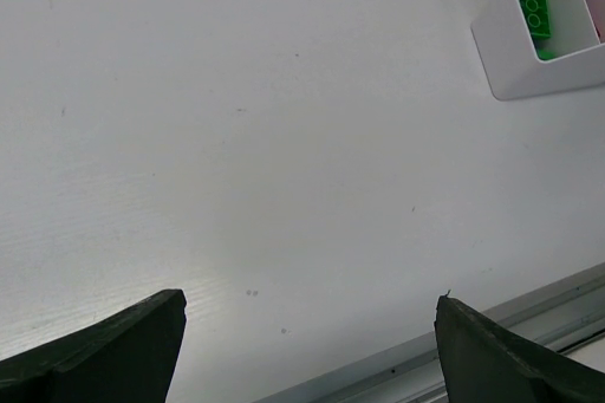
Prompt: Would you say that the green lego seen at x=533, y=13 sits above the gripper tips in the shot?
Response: yes

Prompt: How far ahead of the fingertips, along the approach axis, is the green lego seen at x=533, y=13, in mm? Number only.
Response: 367

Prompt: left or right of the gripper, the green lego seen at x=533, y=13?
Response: right

